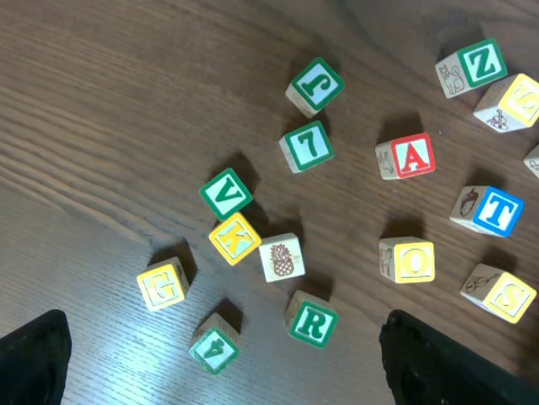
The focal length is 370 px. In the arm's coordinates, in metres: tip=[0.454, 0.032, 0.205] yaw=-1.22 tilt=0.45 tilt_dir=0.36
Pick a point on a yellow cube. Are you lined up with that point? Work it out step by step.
Yellow cube: pixel (236, 240)
Spot straight below the gripper: (222, 245)
Gap right in the picture: about 0.011 m
Gap up in the picture: about 0.004 m
Picture right, in the arm's axes = (cos(yaw), sin(yaw)) = (cos(-1.22), sin(-1.22)) = (0.344, -0.939)
Picture up, in the arm's axes = (-sin(yaw), cos(yaw)) = (0.939, 0.344)
Move = gap right * picture right + gap up * picture up = 0.011 * (0.344, -0.939) + 0.004 * (0.939, 0.344) = (0.008, -0.009) m
New position = tip + move = (0.454, 0.032) + (0.008, -0.009) = (0.462, 0.023) m
Length of the move = sqrt(0.008^2 + (-0.009)^2) = 0.012 m
Lined up (within 0.02 m)? 0.012 < 0.02, so yes
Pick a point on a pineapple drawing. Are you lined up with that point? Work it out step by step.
Pineapple drawing: pixel (283, 268)
Spot straight below the gripper: (222, 245)
Gap right in the picture: about 0.047 m
Gap up in the picture: about -0.016 m
Picture right, in the arm's axes = (cos(yaw), sin(yaw)) = (cos(-1.22), sin(-1.22)) = (0.344, -0.939)
Picture up, in the arm's axes = (-sin(yaw), cos(yaw)) = (0.939, 0.344)
Move = gap right * picture right + gap up * picture up = 0.047 * (0.344, -0.939) + (-0.016) * (0.939, 0.344) = (0.001, -0.050) m
New position = tip + move = (0.454, 0.032) + (0.001, -0.050) = (0.455, -0.018) m
Length of the move = sqrt(0.001^2 + (-0.050)^2) = 0.050 m
Lined up (within 0.02 m)? 0.050 >= 0.02, so no
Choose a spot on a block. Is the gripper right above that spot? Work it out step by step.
Block: pixel (493, 288)
Spot straight below the gripper: (222, 245)
Gap right in the picture: about 0.206 m
Gap up in the picture: about -0.031 m
Picture right, in the arm's axes = (cos(yaw), sin(yaw)) = (cos(-1.22), sin(-1.22)) = (0.344, -0.939)
Picture up, in the arm's axes = (-sin(yaw), cos(yaw)) = (0.939, 0.344)
Move = gap right * picture right + gap up * picture up = 0.206 * (0.344, -0.939) + (-0.031) * (0.939, 0.344) = (0.042, -0.204) m
New position = tip + move = (0.454, 0.032) + (0.042, -0.204) = (0.496, -0.172) m
Length of the move = sqrt(0.042^2 + (-0.204)^2) = 0.208 m
Lined up (within 0.02 m)? 0.208 >= 0.02, so no
